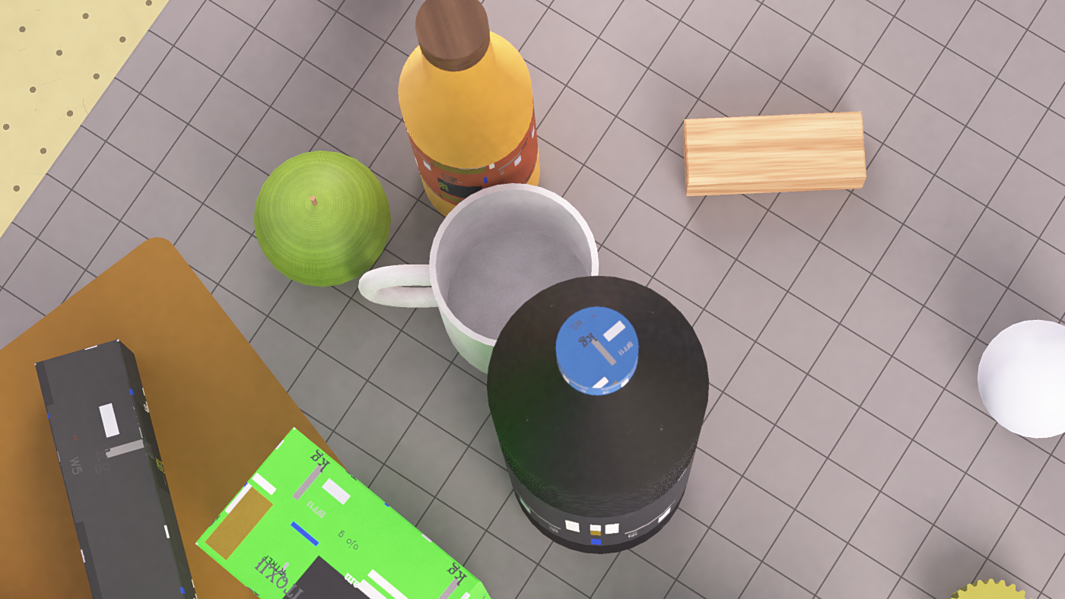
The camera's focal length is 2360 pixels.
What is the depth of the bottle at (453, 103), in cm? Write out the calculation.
Actual size ≈ 5.9 cm
Edge pixels: (403, 118), (530, 80)
Size in the image = √((530 - 403)² + (118 - 80)²) = 133 px
Distance from the camera = focal length · actual size / size in the image = 2360 · 5.9 / 133 = 104.7 cm
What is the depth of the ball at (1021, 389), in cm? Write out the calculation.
Actual size ≈ 5.4 cm
Edge pixels: (1021, 322), (1021, 435)
Size in the image = 435 - 322 = 113 px
Distance from the camera = focal length · actual size / size in the image = 2360 · 5.4 / 113 = 112.8 cm
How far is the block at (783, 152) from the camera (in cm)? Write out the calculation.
Actual size ≈ 8.9 cm
Edge pixels: (684, 157), (864, 149)
Size in the image = √((864 - 684)² + (157 - 149)²) = 180 px
Distance from the camera = focal length · actual size / size in the image = 2360 · 8.9 / 180 = 116.7 cm
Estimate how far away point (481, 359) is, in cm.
113.5
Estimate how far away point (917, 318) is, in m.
1.17
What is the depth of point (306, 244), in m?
1.13
